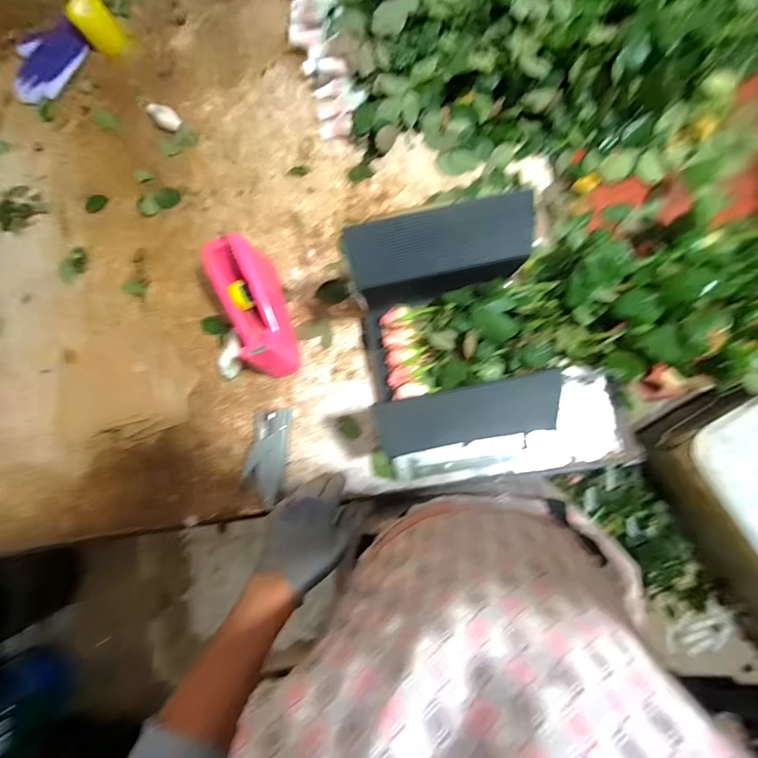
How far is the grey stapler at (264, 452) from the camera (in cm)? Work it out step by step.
Endpoints: (276, 409), (265, 508)
Actual size ≈ 15.3 cm
Size in pixels = √((276 − 265)² + (508 − 409)²) = 100 px
Focal length ≈ 370 px
Depth = focal length × actual size ÷ size in pixels = 370 × 15.3 ÷ 100 = 56.6 cm
